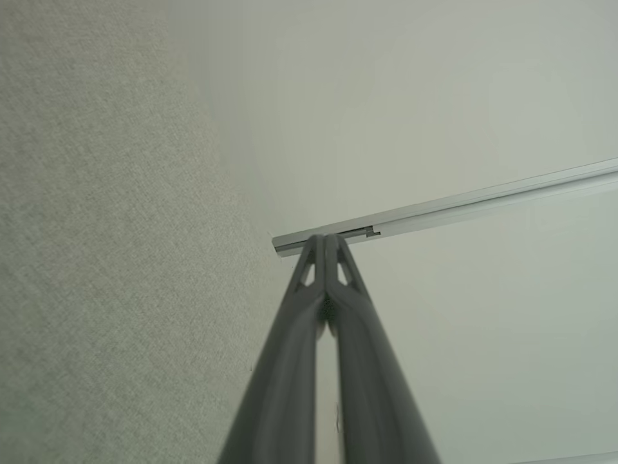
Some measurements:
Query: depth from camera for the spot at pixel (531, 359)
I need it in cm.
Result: 85.3 centimeters
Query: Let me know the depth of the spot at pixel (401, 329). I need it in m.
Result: 0.881 meters
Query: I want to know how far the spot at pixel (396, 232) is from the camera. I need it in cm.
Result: 75.0 centimeters
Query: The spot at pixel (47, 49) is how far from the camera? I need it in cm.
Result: 19.1 centimeters
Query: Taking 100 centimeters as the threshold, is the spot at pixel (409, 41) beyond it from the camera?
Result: no
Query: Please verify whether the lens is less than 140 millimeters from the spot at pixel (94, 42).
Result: no
